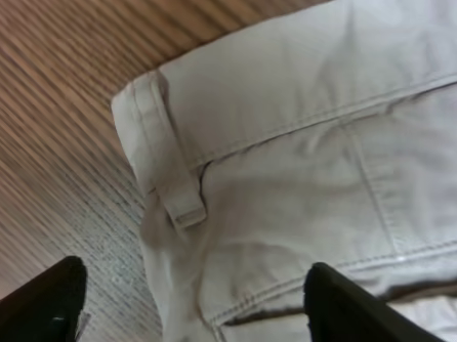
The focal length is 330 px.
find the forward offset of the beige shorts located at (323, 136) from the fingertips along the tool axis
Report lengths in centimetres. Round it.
5 cm
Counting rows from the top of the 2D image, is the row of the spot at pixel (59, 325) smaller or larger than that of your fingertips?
larger
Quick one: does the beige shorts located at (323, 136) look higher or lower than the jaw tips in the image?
higher
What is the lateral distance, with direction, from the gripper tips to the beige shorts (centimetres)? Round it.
5 cm to the right
